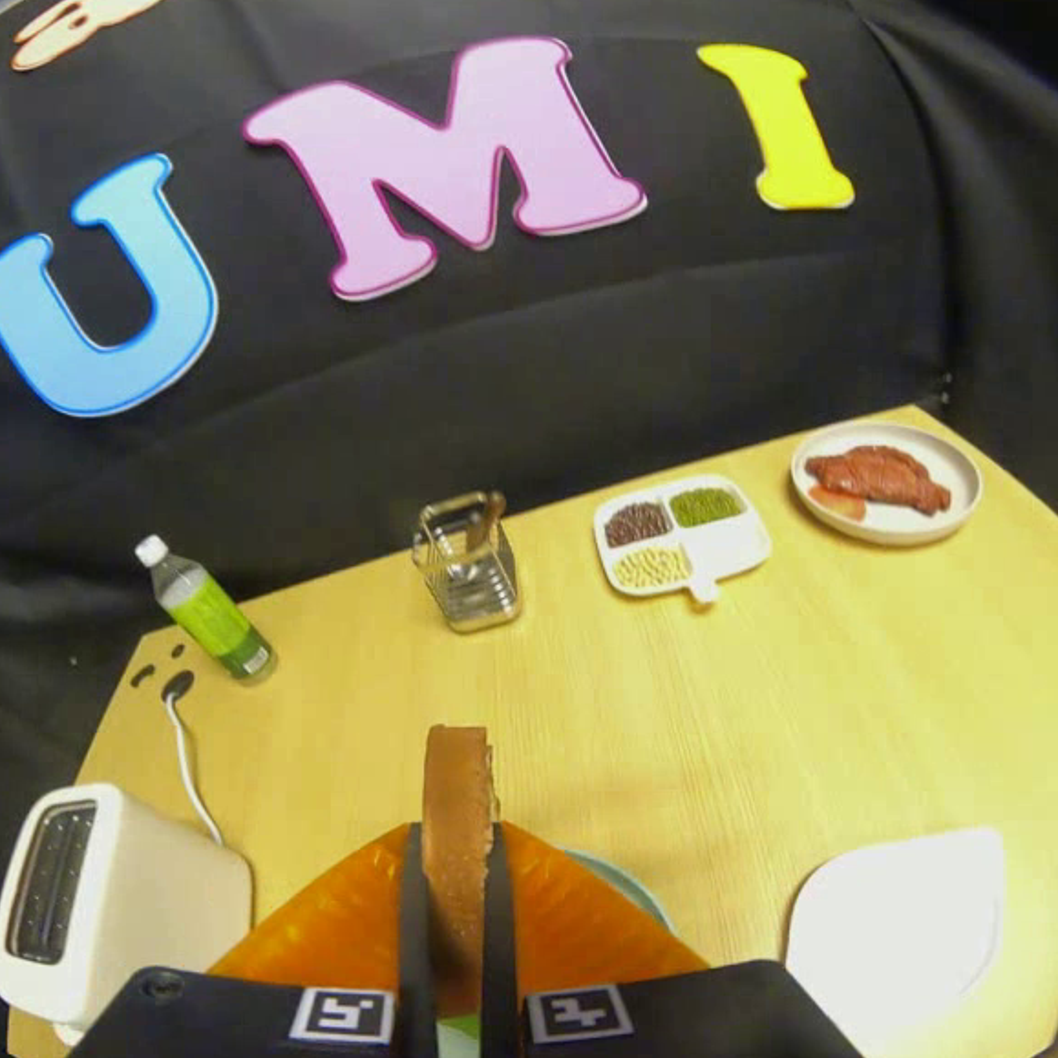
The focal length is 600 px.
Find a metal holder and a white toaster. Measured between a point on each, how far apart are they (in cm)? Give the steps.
Metal holder: at (468, 563), depth ≈ 52.6 cm
White toaster: at (92, 901), depth ≈ 24.7 cm
Gap in the image plane ≈ 31.5 cm
Depth gap = 52.6 - 24.7 = 27.9 cm
Distance = √(gap in the image plane² + depth gap²) = √(31.5² + 27.9²) = 42.1 cm
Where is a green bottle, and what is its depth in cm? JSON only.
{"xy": [211, 613], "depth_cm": 57.4}
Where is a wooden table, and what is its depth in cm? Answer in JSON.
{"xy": [925, 717], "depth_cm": 31.1}
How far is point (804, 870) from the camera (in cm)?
28.4
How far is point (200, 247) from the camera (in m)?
0.469
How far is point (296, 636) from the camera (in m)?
0.676
